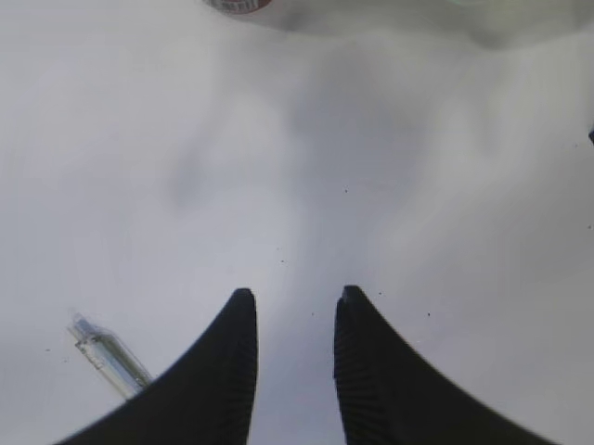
### Judging by depth only, is pixel (259, 244) nearer to the viewer than pixel (212, 408)?
No

### Work out how far pixel (256, 161) is from the camera's viewpoint. Measure in centimetres. Round it. Spell it out.
Twenty-seven centimetres

### Estimate depth: pixel (261, 265). Measure in centimetres. Round it. Spell it out.
Twenty-seven centimetres

